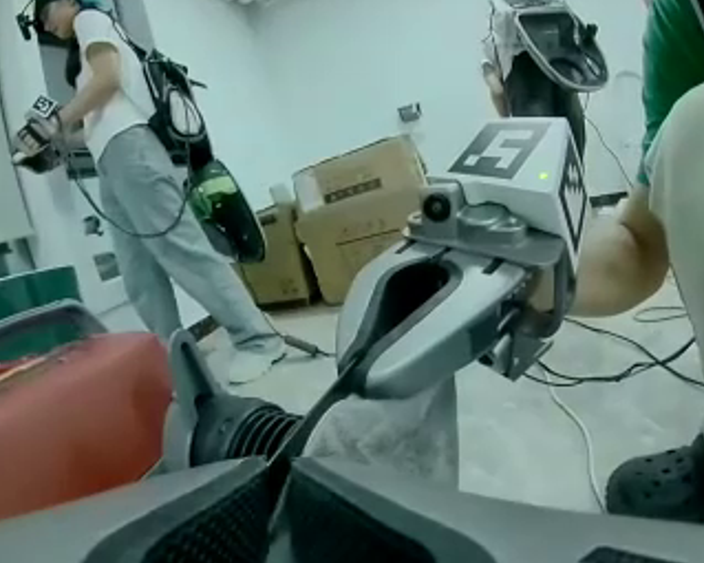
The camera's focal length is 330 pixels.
<question>How much distance separates the camera from pixel column 215, row 73? In metres, please. Digits only.</question>
<answer>1.94</answer>
<question>Kindly provide the distance between pixel column 376, row 49 and pixel column 215, row 73. In metres, please. Digits only.</question>
<answer>1.34</answer>
<question>If I'm looking through this camera, how far away is pixel column 429, row 78? In metres, please. Digits only.</question>
<answer>2.50</answer>
<question>Say which is more distant from the camera: pixel column 321, row 219 or pixel column 486, row 376.</question>
<answer>pixel column 321, row 219</answer>
